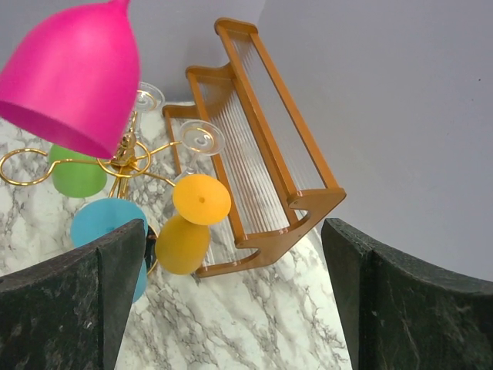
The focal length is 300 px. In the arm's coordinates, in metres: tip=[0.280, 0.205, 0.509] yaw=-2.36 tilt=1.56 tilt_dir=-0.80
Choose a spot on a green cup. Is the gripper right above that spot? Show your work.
Green cup: pixel (78, 180)
Where the gripper would land: (136, 369)
Offset right in the image: about -0.151 m
Offset up in the image: about 0.226 m
Image right, in the arm's axes = (cos(yaw), sin(yaw)) = (cos(-2.36), sin(-2.36)) = (-0.710, -0.704)
Image up, in the arm's axes = (-sin(yaw), cos(yaw)) = (0.704, -0.710)
Move = offset right * image right + offset up * image up = -0.151 * (-0.710, -0.704) + 0.226 * (0.704, -0.710) = (0.266, -0.054) m
Target = tip + move = (0.280, 0.205) + (0.266, -0.054) = (0.546, 0.151) m
Length of the move = sqrt(0.266^2 + (-0.054)^2) = 0.271 m
Lined up (within 0.02 m)? 0.271 >= 0.02, so no
